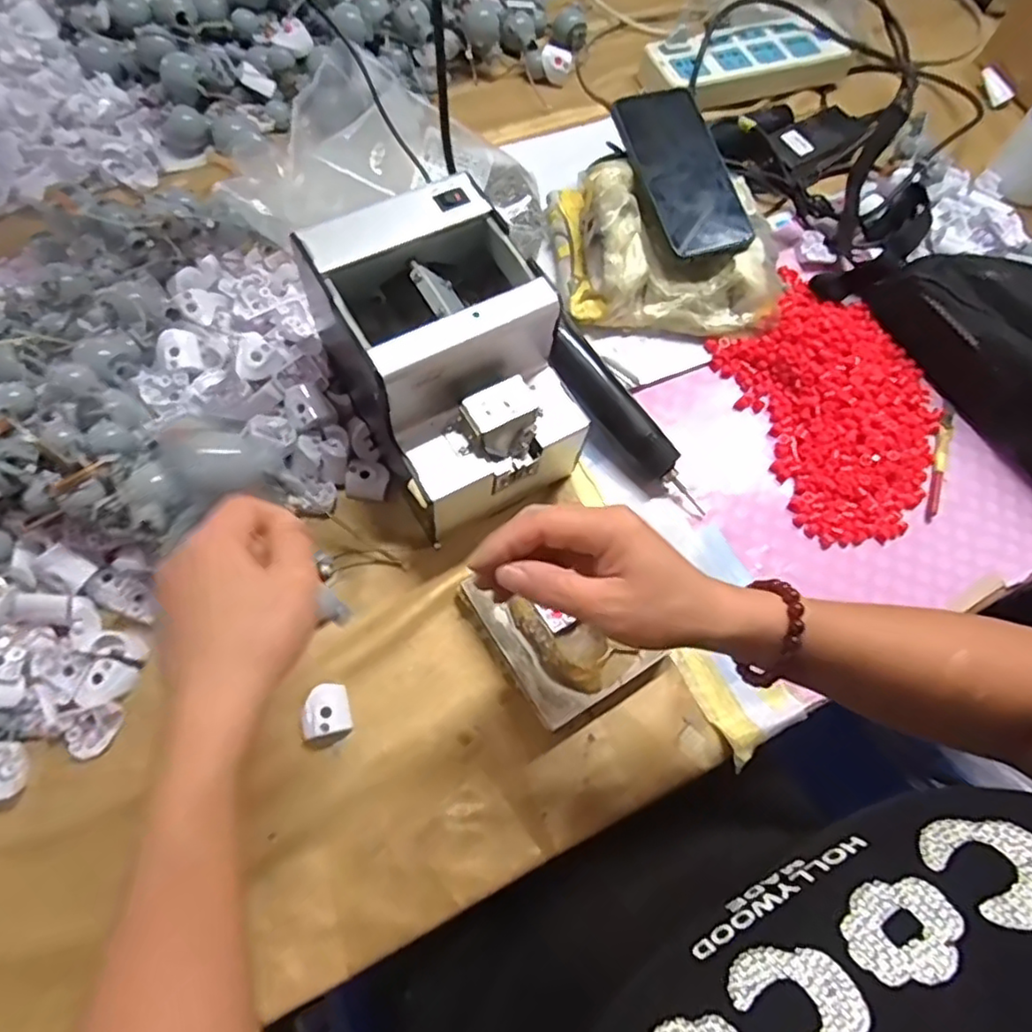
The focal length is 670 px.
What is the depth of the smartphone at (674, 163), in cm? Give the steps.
Opposite edges: (644, 94), (716, 255)
Actual size across the line of sight ≈ 15.3 cm
Size in the image = √((716 - 644)² + (255 - 94)²) = 176 px
Distance = focal length · actual size / size in the image = 670 · 15.3 / 176 = 58.2 cm
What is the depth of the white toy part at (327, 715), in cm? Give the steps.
Opposite edges: (324, 683), (324, 746)
Actual size across the line of sight ≈ 4.1 cm
Size in the image = 746 - 683 = 63 px
Distance = focal length · actual size / size in the image = 670 · 4.1 / 63 = 43.6 cm
